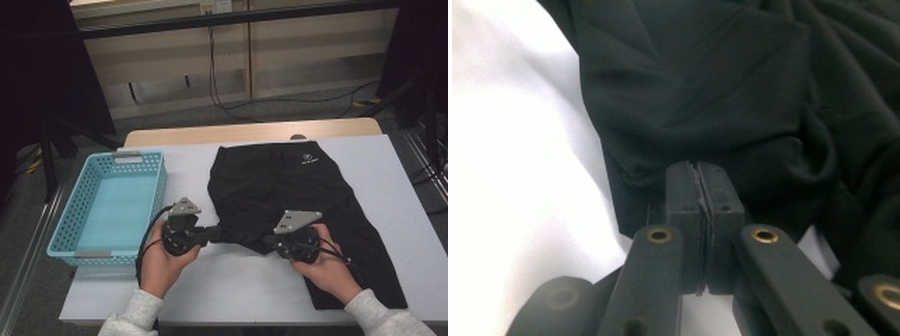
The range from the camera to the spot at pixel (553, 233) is 120 mm.
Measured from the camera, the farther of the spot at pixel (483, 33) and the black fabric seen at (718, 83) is the spot at pixel (483, 33).
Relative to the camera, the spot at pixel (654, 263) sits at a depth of 60 mm.
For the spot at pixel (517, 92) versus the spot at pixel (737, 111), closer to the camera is the spot at pixel (737, 111).
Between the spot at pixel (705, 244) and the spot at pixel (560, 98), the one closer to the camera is the spot at pixel (705, 244).
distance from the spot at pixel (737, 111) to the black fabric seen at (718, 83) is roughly 13 mm
